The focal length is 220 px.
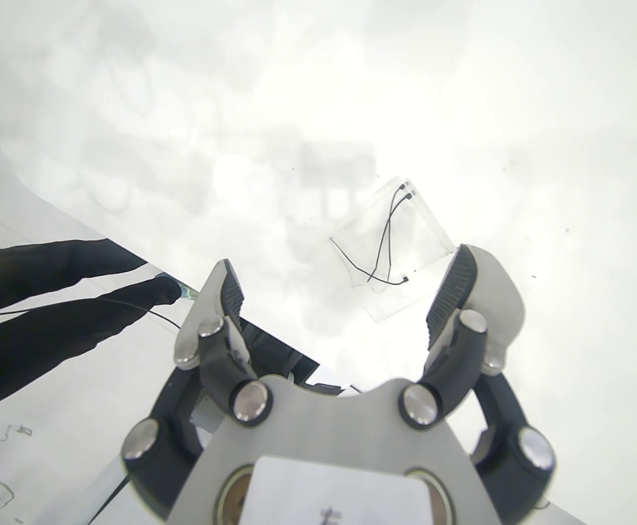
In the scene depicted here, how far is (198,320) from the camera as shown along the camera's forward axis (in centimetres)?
8.1

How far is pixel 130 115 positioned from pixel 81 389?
2441 millimetres

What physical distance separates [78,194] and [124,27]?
0.607 ft

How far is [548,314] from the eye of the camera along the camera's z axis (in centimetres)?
21.5

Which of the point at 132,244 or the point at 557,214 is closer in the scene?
the point at 557,214

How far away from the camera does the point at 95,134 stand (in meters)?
0.228

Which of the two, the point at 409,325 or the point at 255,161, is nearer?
the point at 255,161

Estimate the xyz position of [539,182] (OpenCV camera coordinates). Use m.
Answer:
(0.164, -0.051, 0.180)

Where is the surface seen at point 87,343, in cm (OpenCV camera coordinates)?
(-73.3, 28.7, 64.9)

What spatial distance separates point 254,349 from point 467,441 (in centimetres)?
57.0

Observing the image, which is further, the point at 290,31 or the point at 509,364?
the point at 509,364

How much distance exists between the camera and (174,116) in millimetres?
209

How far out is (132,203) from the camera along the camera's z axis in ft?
0.815

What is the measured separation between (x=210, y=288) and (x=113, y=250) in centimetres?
112.0

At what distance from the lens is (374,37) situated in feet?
0.546

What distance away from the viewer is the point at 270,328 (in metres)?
0.278

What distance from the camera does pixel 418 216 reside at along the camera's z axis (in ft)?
0.670
